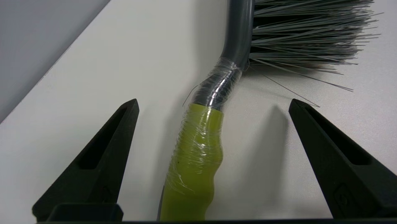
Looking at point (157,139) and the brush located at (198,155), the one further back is point (157,139).
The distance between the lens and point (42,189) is 14.5 centimeters.
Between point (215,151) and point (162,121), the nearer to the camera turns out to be point (215,151).
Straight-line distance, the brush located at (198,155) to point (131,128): 3.9 centimeters.
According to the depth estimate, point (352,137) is 12.7 centimeters from the camera.
